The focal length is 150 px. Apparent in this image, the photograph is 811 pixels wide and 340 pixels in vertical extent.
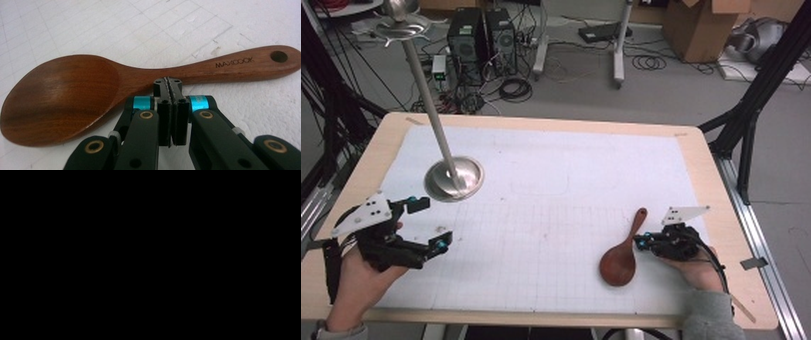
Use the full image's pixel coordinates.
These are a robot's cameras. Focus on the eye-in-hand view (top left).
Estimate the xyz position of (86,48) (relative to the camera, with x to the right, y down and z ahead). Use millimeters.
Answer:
(-63, -36, 151)

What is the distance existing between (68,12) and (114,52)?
10.1cm

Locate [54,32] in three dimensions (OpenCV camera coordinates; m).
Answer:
(-0.109, -0.060, 0.173)

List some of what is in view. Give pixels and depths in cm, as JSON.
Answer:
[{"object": "brown wooden spoon", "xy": [106, 92], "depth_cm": 9.5}]

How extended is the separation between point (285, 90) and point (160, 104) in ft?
0.292

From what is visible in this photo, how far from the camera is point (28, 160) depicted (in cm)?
10.6

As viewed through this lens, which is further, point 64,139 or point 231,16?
point 231,16

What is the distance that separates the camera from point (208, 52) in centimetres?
12.5

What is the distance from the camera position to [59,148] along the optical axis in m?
0.107

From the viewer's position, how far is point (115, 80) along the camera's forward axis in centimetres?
9.8

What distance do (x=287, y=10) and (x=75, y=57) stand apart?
0.588ft

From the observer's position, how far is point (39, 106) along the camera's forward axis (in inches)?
3.64

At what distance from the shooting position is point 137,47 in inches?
5.52

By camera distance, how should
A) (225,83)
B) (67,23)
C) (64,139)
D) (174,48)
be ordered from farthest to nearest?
(67,23) → (174,48) → (225,83) → (64,139)

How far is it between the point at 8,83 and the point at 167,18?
0.165 metres

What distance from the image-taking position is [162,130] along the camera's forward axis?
0.246ft

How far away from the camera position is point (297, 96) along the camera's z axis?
9.7 centimetres

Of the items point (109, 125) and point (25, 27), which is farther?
point (25, 27)
